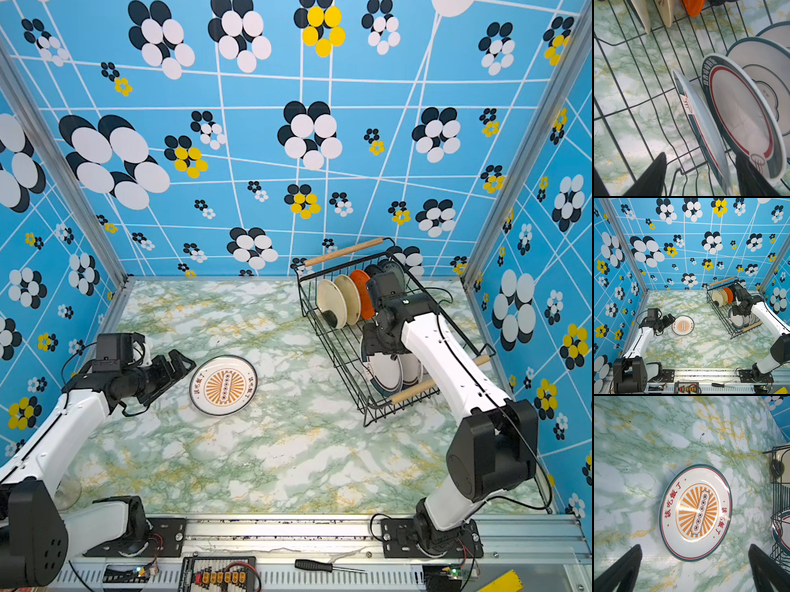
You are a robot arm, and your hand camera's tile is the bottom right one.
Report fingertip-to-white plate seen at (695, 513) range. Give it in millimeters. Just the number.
132
